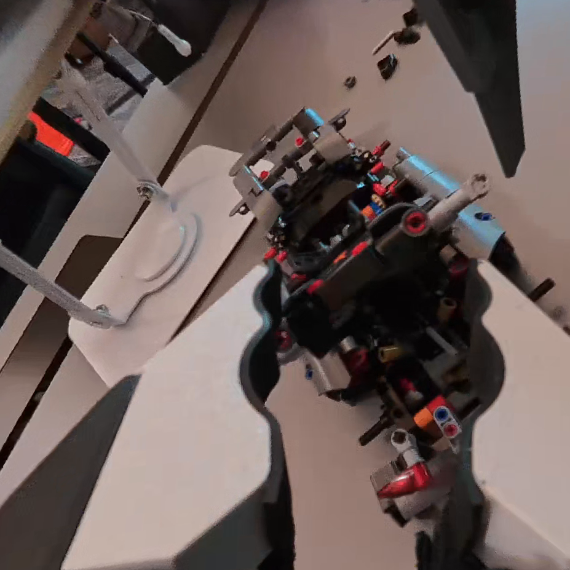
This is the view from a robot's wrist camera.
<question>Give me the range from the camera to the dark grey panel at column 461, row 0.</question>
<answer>0.127 m</answer>
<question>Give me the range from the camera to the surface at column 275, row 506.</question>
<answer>0.070 m</answer>
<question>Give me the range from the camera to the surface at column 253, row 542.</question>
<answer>0.070 m</answer>
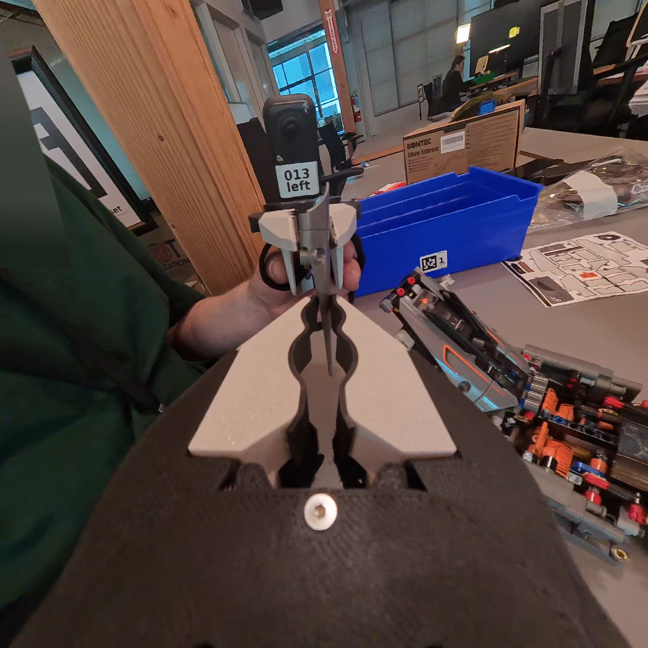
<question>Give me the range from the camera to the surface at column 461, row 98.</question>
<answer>4.537 m</answer>
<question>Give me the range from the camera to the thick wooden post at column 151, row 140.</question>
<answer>0.503 m</answer>
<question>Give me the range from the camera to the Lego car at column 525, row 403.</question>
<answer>0.188 m</answer>
